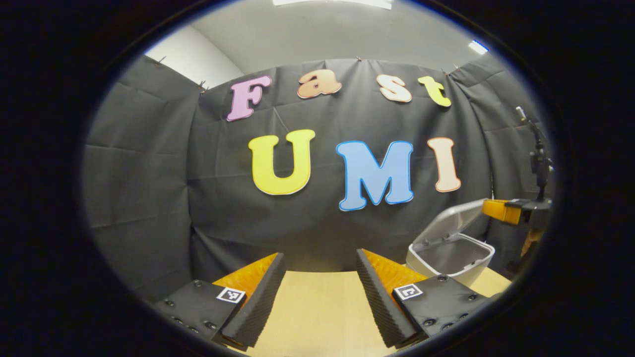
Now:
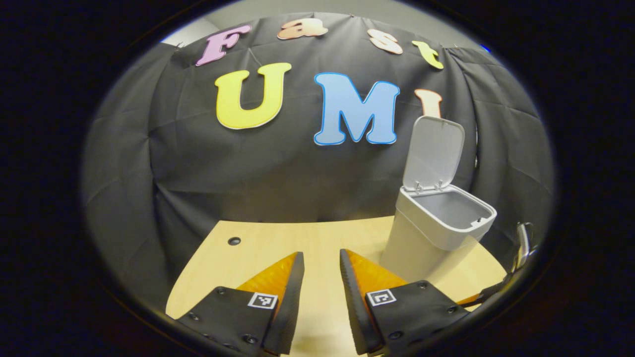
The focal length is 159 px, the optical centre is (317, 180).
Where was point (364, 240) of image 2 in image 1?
hidden
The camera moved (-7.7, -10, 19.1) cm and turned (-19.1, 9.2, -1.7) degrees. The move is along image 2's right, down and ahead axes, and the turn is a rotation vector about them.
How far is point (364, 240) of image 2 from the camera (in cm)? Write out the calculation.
Same point in image 1: hidden, so can't triangulate
Depth ≈ 58.1 cm
